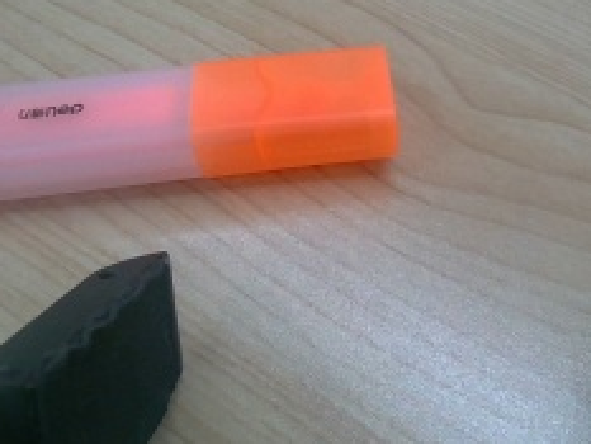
[request] what is distance of the point at (31,211) to the camera
[reply] ~125 mm
[request] Depth check: which is nearer the camera, the point at (298,442) or the point at (3,178)?
[reply] The point at (298,442)
[request] Distance of the point at (102,260) from the lens?
[reply] ~117 mm
[request] If I'm looking through this camera, how far away is the point at (516,64)?
[reply] ~128 mm
[request] Is the point at (224,300) less than 200 mm away from where the picture was taken? Yes or no?
[reply] Yes
[request] How far into the scene is the point at (201,369), counting from the camera?
[reply] ~102 mm
[request] how far the point at (201,369) from the point at (102,260)
[reply] ~32 mm
